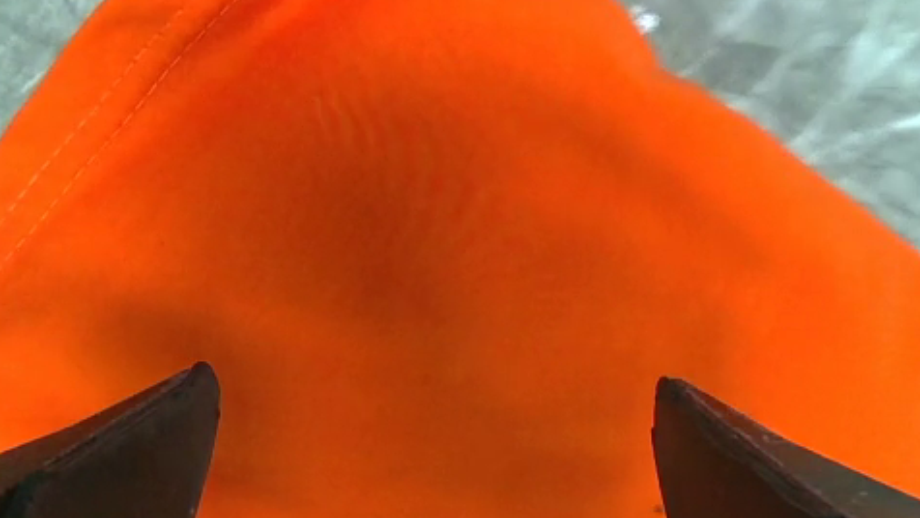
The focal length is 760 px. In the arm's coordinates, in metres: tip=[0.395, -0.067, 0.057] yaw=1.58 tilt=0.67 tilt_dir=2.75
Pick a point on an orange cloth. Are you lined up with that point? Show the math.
Orange cloth: at (360, 159)
Spot straight below the gripper: (390, 326)
Offset right in the image ≈ -0.007 m
Offset up in the image ≈ 0.042 m
Image right, in the arm's axes = (cos(yaw), sin(yaw)) = (cos(1.58), sin(1.58)) = (-0.009, 1.000)
Image up, in the arm's axes = (-sin(yaw), cos(yaw)) = (-1.000, -0.009)
Move = offset right · image right + offset up · image up = -0.007 · (-0.009, 1.000) + 0.042 · (-1.000, -0.009) = (-0.042, -0.007) m
Target = tip + move = (0.395, -0.067) + (-0.042, -0.007) = (0.353, -0.074) m
Length of the move = √((-0.042)² + (-0.007)²) = 0.043 m
Lined up (within 0.02 m)? 0.043 ≥ 0.02, so no
